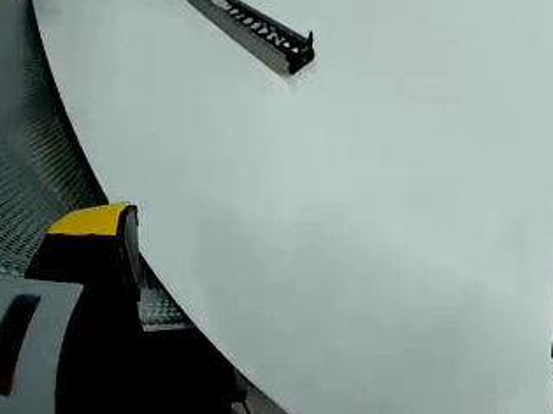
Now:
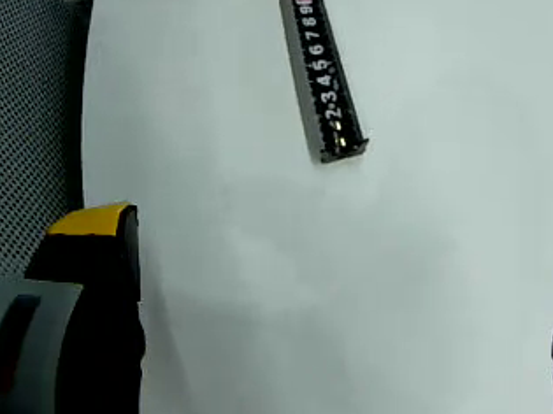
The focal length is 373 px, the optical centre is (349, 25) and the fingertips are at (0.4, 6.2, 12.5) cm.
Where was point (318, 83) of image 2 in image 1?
[261, 33]
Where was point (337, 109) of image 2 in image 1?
[282, 38]
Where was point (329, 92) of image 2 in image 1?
[270, 33]
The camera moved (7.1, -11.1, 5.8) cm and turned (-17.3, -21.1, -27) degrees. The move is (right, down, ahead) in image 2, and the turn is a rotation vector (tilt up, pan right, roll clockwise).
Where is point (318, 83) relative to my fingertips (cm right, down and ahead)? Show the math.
Match in image 1: (261, 33)
Lens distortion: small
Corrected for the turn = (261, 33) rotated by (17.3, 21.1, 27) degrees = (429, -89)
Disparity in y = -89 − 83 = -172 px
Pixels from centre = -89 − 25 = -114 px
Depth = (focal length × move down − pixels from centre × move ahead) ÷ disparity = (373 × (-11.1) − (-114) × 5.8) ÷ (-172) = (-4140.3 − (-661.2)) ÷ (-172) = -3479.1 ÷ (-172) = 20.2 cm
Right of the camera = (x − centre x) × depth ÷ focal length = (318 − 349) × 20.2 ÷ 373 = -1.7 cm
Down from the camera = (y − centre y) × depth ÷ focal length = (83 − 25) × 20.2 ÷ 373 = 3.1 cm
Offset = (right, down, depth) − fingertips = (-1.7, 3.1, 20.2) − (0.4, 6.2, 12.5) = (-2.1, -3.1, 7.7) cm
If I closed now, would that point be between the fingertips? no
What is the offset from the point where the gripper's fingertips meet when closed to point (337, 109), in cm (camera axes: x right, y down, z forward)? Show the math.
Match in image 1: (282, 38)
Lens distortion: small
Corrected for the turn = (282, 38) rotated by (17.3, 21.1, 27) degrees = (446, -75)
Disparity in y = -75 − 109 = -184 px
Pixels from centre = -75 − 25 = -100 px
Depth = (focal length × move down − pixels from centre × move ahead) ÷ disparity = (373 × (-11.1) − (-100) × 5.8) ÷ (-184) = (-4140.3 − (-580)) ÷ (-184) = -3560.3 ÷ (-184) = 19.3 cm
Right of the camera = (x − centre x) × depth ÷ focal length = (337 − 349) × 19.3 ÷ 373 = -0.6 cm
Down from the camera = (y − centre y) × depth ÷ focal length = (109 − 25) × 19.3 ÷ 373 = 4.3 cm
Offset = (right, down, depth) − fingertips = (-0.6, 4.3, 19.3) − (0.4, 6.2, 12.5) = (-1.0, -1.9, 6.8) cm
If I closed now, would that point be between the fingertips? no
